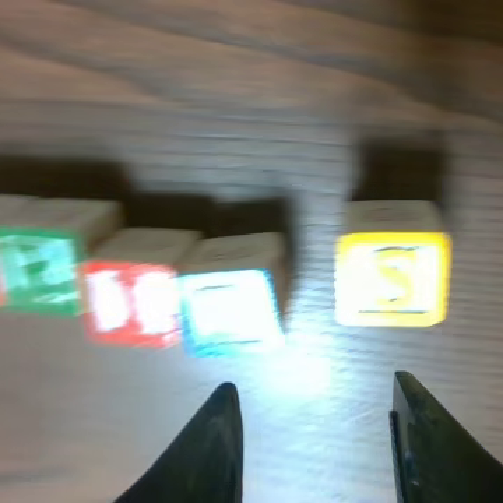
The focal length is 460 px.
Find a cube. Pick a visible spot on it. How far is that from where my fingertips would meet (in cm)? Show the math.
Where the fingertips would meet: pixel (302, 416), depth ≈ 9.5 cm
Cube: pixel (393, 256), depth ≈ 12.8 cm
Forward = object depth − fingertip depth = 12.8 − 9.5 = 3.3 cm
Right of the fingertips ≈ 2.6 cm
Down from the fingertips ≈ -3.3 cm
Total distance = √(forward² + right² + down²) = √(3.3² + 2.6² + (-3.3)²) = 5.3 cm
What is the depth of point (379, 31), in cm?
13.2
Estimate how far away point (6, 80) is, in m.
0.150
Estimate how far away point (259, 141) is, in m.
0.149
